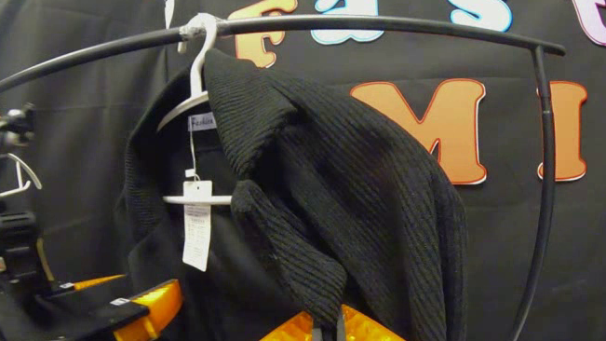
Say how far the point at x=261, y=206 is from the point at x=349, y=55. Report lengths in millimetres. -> 825 millimetres.
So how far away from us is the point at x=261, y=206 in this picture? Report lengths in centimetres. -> 15.3 centimetres.
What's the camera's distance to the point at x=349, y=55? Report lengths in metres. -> 0.843 metres.
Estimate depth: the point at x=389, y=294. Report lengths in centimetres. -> 15.2 centimetres.
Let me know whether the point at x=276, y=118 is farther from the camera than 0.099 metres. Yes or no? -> Yes.
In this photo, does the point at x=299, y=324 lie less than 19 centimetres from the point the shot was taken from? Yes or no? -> Yes.
